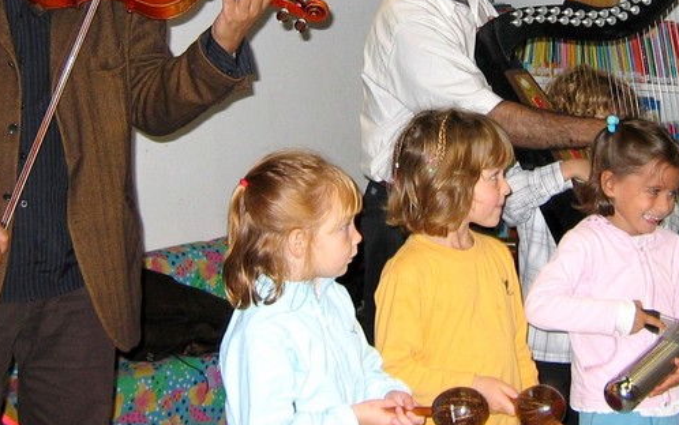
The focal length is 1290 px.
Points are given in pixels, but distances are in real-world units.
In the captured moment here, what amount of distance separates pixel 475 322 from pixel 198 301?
7.44ft

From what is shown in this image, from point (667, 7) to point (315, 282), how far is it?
35.2 inches

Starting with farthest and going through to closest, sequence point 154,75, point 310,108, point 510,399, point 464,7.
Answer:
point 310,108
point 464,7
point 154,75
point 510,399

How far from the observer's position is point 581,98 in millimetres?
2953

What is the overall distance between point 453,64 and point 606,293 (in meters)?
0.73

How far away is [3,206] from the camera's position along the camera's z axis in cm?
242

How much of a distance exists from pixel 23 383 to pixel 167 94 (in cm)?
62

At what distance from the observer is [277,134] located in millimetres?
5248

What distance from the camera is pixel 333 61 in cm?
541

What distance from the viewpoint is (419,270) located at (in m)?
2.38

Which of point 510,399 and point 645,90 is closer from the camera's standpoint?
point 510,399

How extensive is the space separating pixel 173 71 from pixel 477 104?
733mm

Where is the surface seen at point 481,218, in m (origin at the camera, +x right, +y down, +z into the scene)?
(0.27, 0.01, 2.44)

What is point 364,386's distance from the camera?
2.20 meters

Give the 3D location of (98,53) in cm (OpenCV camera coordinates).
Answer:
(-46, -31, 253)

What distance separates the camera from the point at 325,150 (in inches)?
213

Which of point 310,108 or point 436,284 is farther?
point 310,108

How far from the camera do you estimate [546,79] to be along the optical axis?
4.84 m

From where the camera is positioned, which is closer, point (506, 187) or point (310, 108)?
point (506, 187)

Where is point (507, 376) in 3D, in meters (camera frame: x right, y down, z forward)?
(0.32, 0.31, 2.44)

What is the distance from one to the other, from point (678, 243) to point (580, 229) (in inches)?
8.1

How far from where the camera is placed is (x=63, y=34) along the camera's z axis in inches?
97.7

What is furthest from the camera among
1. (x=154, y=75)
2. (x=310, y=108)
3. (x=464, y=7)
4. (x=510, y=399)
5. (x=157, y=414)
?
(x=310, y=108)
